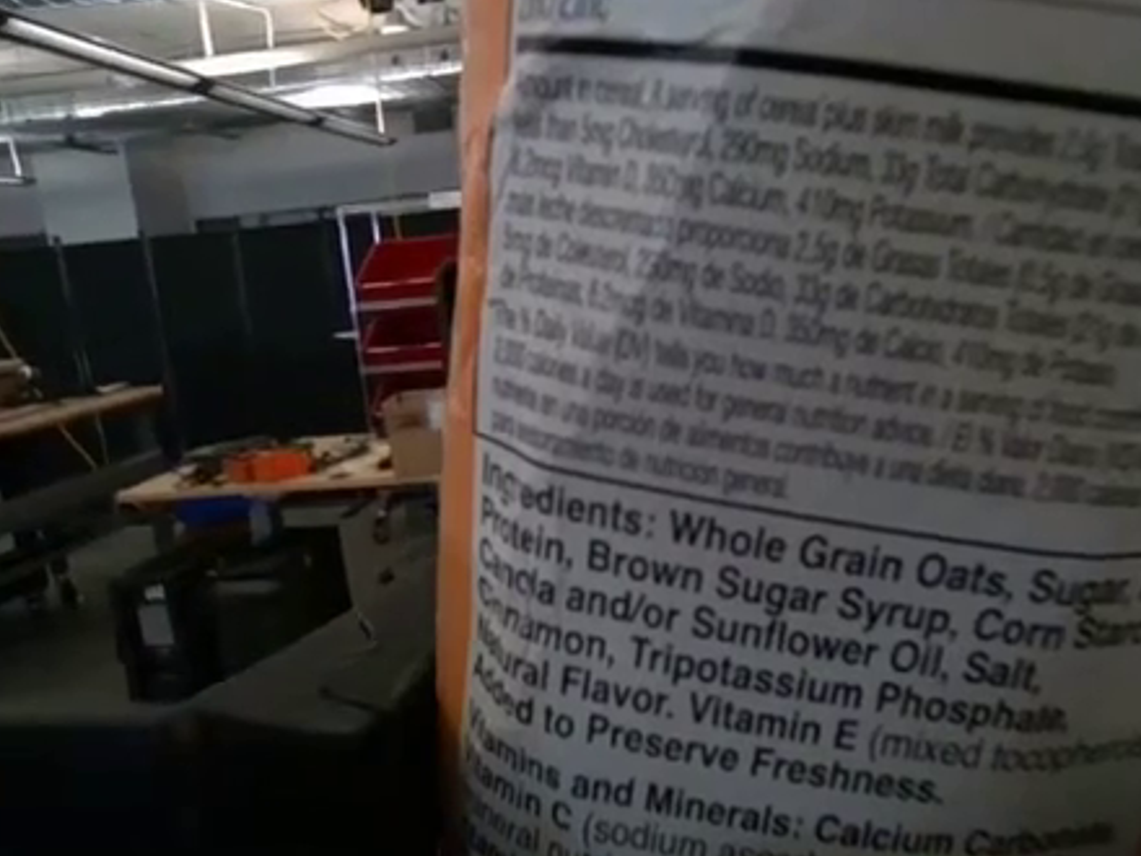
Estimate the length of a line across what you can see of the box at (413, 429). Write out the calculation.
Physical size ≈ 28.0 cm
Endpoints: (413, 392), (413, 475)
Size in the image = 475 − 392 = 83 px
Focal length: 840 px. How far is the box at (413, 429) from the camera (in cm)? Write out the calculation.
Depth = focal length × physical size / size in the image = 840 × 28.0 / 83 = 283.4 cm
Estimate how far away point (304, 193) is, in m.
4.73
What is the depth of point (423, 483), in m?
2.85
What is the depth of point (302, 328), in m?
4.70
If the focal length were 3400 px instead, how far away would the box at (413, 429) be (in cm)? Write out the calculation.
Depth = focal length × physical size / size in the image = 3400 × 28.0 / 83 = 1147.0 cm
